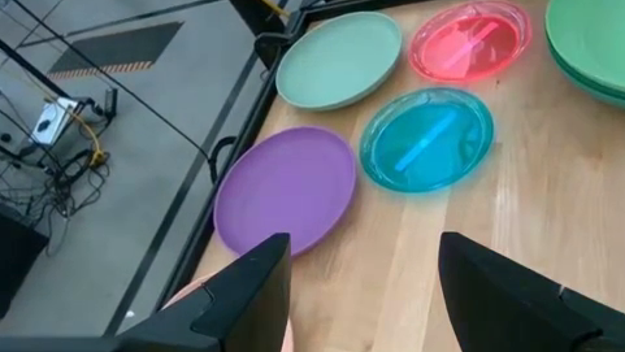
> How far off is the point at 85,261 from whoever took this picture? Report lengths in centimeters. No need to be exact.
I'd estimate 227 centimetres.
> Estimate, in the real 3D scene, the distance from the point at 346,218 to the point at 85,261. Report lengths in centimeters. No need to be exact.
My estimate is 222 centimetres.
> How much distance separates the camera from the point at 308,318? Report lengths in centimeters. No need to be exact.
Depth: 43 centimetres.
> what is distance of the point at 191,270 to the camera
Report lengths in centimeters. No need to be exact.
54 centimetres from the camera.
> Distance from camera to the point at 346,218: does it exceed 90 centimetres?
no
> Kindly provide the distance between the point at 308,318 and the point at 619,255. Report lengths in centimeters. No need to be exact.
My estimate is 29 centimetres.
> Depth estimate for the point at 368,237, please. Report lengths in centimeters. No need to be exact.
Around 46 centimetres.
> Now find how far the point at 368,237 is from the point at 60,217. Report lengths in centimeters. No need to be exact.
approx 271 centimetres
